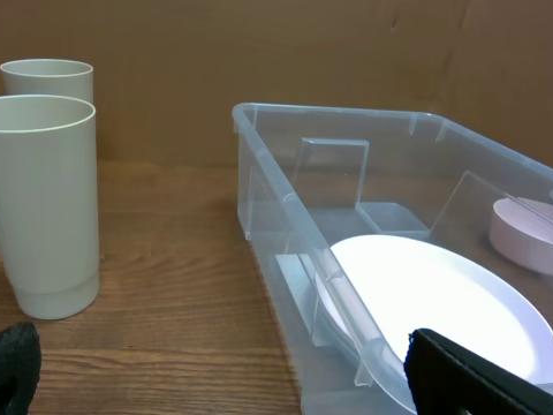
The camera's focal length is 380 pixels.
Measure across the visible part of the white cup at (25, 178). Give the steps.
Real size ≈ 17.6 cm
Edge pixels: (23, 96), (29, 315)
Size in pixels = sqrt((29 - 23)^2 + (315 - 96)^2) = 219 px
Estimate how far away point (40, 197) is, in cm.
24.8
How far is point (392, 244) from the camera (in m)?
0.384
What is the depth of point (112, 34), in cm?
51.1
